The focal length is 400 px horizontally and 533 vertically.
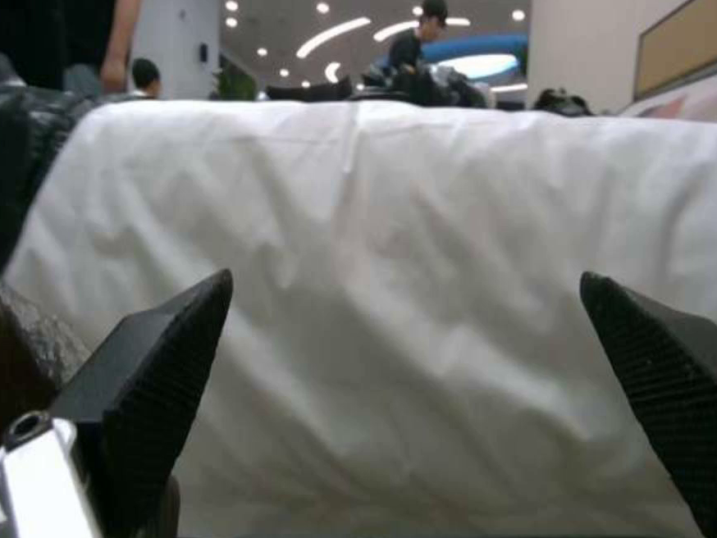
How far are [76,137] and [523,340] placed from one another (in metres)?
0.380

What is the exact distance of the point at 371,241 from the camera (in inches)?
12.02

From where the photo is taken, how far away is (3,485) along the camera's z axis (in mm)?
63

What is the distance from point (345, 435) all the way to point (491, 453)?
4.30 inches

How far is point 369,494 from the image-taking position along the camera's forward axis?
12.50 inches

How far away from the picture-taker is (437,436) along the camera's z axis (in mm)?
295

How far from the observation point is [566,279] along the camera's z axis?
0.281 meters

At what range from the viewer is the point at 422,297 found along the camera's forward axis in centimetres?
29.6

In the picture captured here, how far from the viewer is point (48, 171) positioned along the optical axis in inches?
13.17

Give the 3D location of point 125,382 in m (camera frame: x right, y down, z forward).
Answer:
(-0.045, 0.016, 0.078)

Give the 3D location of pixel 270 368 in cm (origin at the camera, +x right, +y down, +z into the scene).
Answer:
(-6.8, 5.8, 31.4)

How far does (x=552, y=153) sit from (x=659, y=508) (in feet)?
0.721

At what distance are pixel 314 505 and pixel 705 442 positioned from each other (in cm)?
30.9

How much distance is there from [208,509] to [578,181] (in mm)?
376

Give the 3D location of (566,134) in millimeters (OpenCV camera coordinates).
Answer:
(166, -81, 311)

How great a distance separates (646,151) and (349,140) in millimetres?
231

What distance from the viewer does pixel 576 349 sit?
278mm

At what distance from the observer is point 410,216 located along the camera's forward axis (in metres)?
0.305
